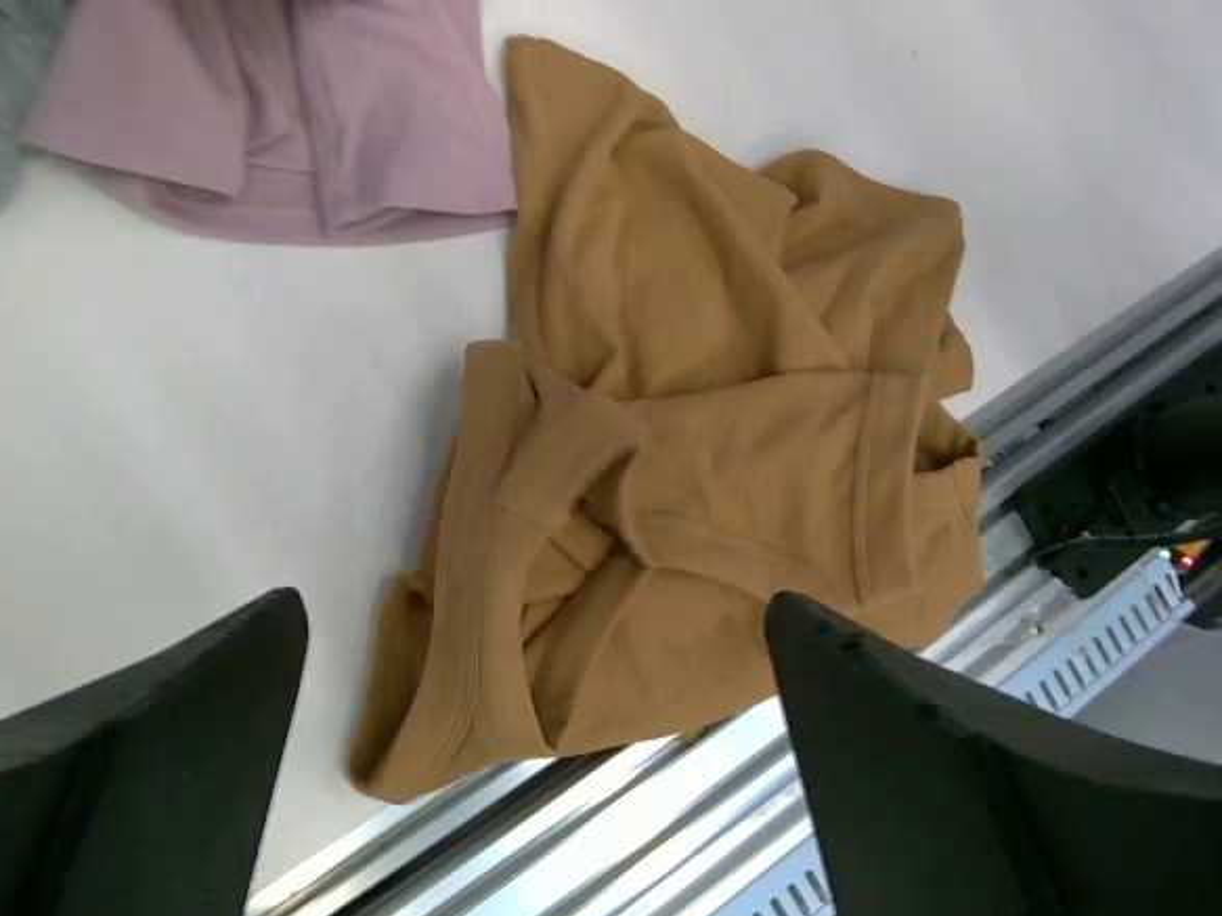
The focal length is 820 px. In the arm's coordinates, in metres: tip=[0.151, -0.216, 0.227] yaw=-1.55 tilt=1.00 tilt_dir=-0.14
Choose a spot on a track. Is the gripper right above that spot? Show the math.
Track: at (761, 881)
Spot straight below the gripper: (428, 609)
Gap right in the picture ≈ 0.164 m
Gap up in the picture ≈ -0.128 m
Picture right, in the arm's axes = (cos(yaw), sin(yaw)) = (cos(-1.55), sin(-1.55)) = (0.021, -1.000)
Picture up, in the arm's axes = (-sin(yaw), cos(yaw)) = (1.000, 0.021)
Move = gap right × picture right + gap up × picture up = 0.164 × (0.021, -1.000) + (-0.128) × (1.000, 0.021) = (-0.125, -0.167) m
New position = tip + move = (0.151, -0.216) + (-0.125, -0.167) = (0.026, -0.383) m
Length of the move = √((-0.125)² + (-0.167)²) = 0.209 m
Lined up (within 0.02 m)? 0.209 ≥ 0.02, so no
